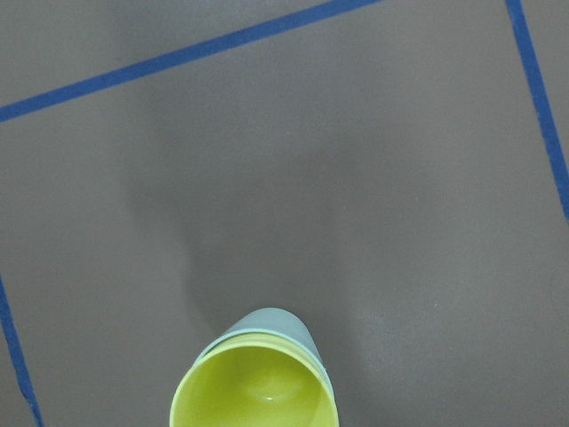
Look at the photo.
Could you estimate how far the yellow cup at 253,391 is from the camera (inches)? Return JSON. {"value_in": 10.5}
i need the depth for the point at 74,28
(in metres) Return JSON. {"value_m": 0.305}
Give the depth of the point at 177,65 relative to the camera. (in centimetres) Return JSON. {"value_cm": 30.1}
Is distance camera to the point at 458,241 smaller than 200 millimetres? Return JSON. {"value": false}
